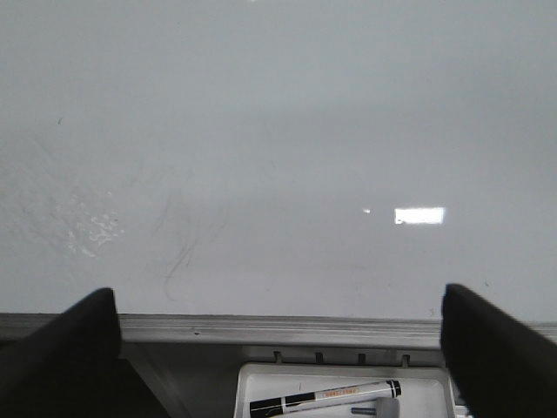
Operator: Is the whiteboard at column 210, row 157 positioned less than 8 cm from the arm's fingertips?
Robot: No.
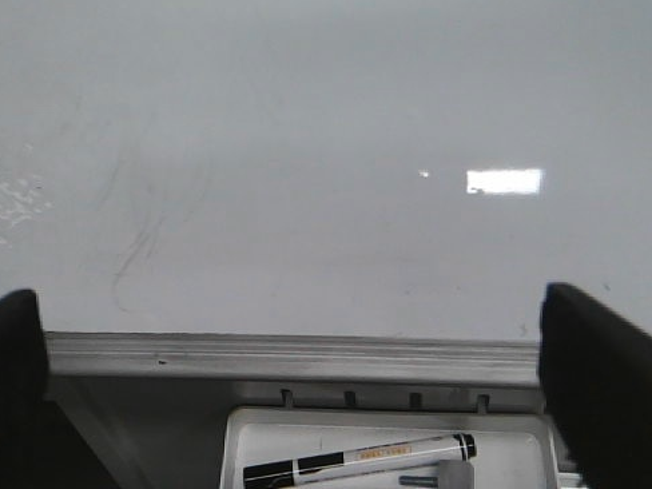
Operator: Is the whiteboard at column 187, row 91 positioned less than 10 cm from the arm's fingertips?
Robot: No.
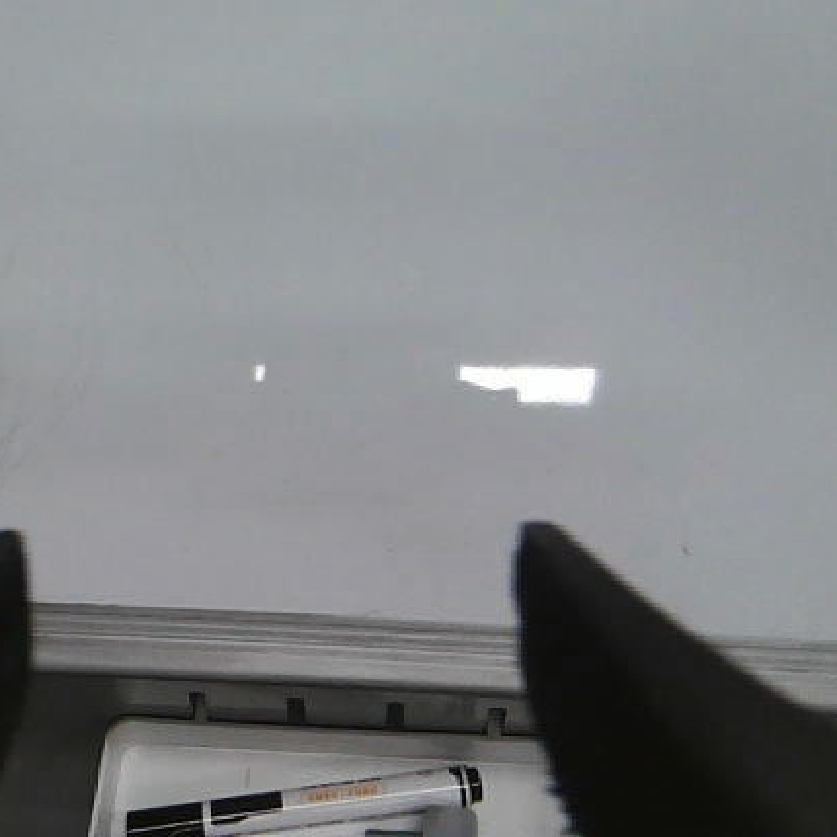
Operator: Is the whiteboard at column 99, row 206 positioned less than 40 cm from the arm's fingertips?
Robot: Yes.
